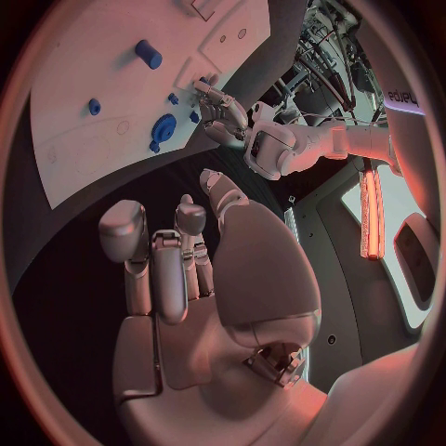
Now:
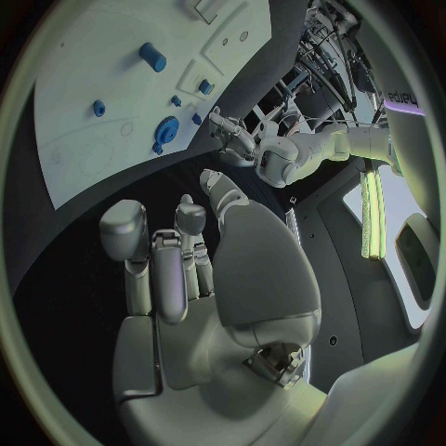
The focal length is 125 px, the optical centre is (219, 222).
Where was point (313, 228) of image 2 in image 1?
[312, 227]
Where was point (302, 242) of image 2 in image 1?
[301, 242]
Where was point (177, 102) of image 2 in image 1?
[175, 100]
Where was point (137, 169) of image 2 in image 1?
[134, 168]
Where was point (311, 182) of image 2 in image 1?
[310, 181]
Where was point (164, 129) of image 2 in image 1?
[162, 127]
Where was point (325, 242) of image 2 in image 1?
[324, 241]
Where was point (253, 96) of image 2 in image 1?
[251, 94]
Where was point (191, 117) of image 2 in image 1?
[189, 115]
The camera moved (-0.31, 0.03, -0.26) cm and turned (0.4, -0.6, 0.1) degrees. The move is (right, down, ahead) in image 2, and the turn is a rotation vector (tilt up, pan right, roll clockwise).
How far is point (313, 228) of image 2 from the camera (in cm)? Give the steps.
In image 1: (312, 227)
Lens distortion: too large to triangulate
Depth ≈ 175.4 cm
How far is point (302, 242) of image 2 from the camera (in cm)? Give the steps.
In image 1: (301, 242)
Lens distortion: too large to triangulate
Depth ≈ 176.5 cm
